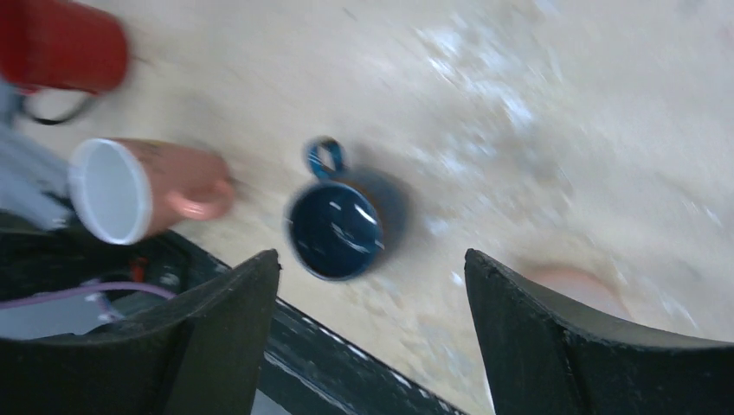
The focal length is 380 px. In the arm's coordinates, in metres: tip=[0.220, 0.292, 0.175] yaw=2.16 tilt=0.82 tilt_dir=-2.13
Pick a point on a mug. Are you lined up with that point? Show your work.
Mug: at (146, 183)
Spot straight below the gripper: (453, 230)
Error right in the image ≈ -0.201 m
Error up in the image ≈ 0.038 m
Image right, in the arm's axes = (cos(yaw), sin(yaw)) = (cos(2.16), sin(2.16)) = (-0.556, 0.831)
Image up, in the arm's axes = (-sin(yaw), cos(yaw)) = (-0.831, -0.556)
Move = error right × image right + error up × image up = -0.201 × (-0.556, 0.831) + 0.038 × (-0.831, -0.556) = (0.080, -0.188) m
Target = tip + move = (0.220, 0.292) + (0.080, -0.188) = (0.300, 0.104) m
Distance to move = √(0.080² + (-0.188)²) = 0.204 m
Lined up (within 0.02 m)? 0.204 ≥ 0.02, so no
